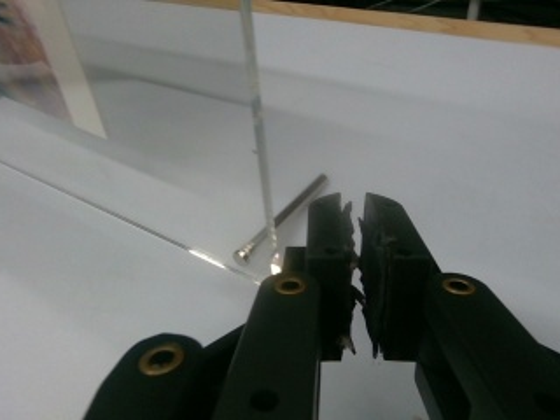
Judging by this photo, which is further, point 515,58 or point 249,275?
point 515,58

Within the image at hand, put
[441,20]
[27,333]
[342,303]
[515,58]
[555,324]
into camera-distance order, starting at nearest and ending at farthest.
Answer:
[342,303]
[555,324]
[27,333]
[515,58]
[441,20]

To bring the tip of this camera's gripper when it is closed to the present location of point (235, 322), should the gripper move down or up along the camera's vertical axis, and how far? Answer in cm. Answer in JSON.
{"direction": "down", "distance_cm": 3.8}

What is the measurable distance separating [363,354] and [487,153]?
0.434 ft

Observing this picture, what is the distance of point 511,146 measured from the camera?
0.199 metres

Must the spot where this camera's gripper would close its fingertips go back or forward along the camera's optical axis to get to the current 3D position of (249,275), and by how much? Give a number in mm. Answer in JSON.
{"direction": "forward", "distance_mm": 61}

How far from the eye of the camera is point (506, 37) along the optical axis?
0.309 m

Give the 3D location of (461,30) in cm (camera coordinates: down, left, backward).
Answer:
(-16.4, -16.5, -33.1)

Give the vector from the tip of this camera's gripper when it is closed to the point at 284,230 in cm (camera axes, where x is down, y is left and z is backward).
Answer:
(0.1, 1.6, -7.4)

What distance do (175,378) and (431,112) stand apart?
0.223 meters

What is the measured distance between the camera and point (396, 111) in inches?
9.31

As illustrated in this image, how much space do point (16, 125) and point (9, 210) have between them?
0.340ft

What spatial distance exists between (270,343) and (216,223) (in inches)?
5.55

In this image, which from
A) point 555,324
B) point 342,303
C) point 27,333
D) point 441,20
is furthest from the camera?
point 441,20

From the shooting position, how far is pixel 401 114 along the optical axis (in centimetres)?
23.4

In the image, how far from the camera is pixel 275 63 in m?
0.304

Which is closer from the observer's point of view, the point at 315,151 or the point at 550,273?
the point at 550,273

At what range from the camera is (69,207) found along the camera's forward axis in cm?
22.7

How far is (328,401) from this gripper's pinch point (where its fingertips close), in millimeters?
63

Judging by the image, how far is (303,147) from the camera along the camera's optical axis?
0.228 meters

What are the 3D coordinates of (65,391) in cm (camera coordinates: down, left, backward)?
(6.9, 8.2, -15.2)

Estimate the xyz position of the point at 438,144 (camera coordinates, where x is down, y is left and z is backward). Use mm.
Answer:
(-38, -91, -210)

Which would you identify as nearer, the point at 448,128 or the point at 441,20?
the point at 448,128

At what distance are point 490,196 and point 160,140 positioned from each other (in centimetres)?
20.2

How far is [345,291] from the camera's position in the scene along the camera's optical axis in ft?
0.259

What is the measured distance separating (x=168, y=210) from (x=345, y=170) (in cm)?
9.8

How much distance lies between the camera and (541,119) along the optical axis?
208 mm
